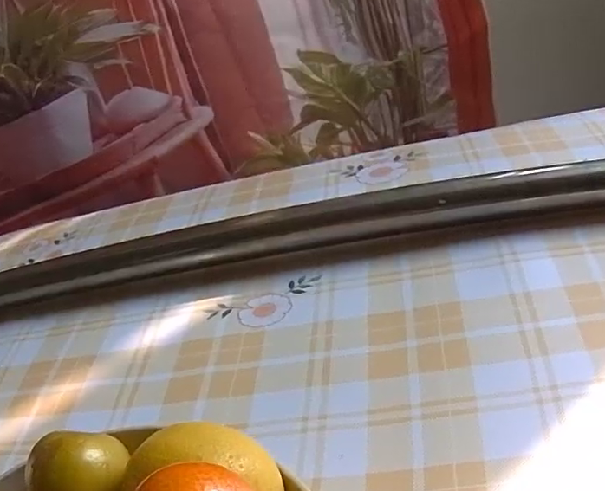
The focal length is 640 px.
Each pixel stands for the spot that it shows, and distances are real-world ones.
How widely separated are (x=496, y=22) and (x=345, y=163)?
0.987 meters

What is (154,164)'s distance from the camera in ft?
2.692

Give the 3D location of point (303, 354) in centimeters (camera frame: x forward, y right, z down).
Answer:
(32.5, 0.1, 5.5)

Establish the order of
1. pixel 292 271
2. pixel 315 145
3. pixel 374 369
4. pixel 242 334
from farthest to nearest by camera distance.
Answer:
pixel 315 145 > pixel 292 271 > pixel 242 334 > pixel 374 369

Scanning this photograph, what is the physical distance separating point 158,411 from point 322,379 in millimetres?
85

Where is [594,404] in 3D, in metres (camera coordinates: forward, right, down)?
(0.252, 0.127, 0.062)

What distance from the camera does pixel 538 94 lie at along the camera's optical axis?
1386 mm

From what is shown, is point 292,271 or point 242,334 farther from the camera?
point 292,271

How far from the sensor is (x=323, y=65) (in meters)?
0.902

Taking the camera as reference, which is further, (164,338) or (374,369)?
(164,338)

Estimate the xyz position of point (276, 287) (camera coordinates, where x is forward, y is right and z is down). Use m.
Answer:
(0.381, -0.016, 0.025)

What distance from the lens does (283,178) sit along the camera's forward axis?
0.517 meters

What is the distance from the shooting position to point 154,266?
16.20 inches

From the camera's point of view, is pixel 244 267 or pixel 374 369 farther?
pixel 244 267

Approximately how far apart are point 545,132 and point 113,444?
397 mm

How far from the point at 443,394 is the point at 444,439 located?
0.086 feet

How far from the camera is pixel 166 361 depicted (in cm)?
34.7

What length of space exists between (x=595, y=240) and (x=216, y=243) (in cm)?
22.9

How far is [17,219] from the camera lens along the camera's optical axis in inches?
29.78

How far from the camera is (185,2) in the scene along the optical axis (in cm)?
77.5

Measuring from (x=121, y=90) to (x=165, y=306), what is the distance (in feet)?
1.513

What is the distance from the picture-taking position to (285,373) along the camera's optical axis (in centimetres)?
31.6

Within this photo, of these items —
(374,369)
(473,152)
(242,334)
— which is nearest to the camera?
(374,369)
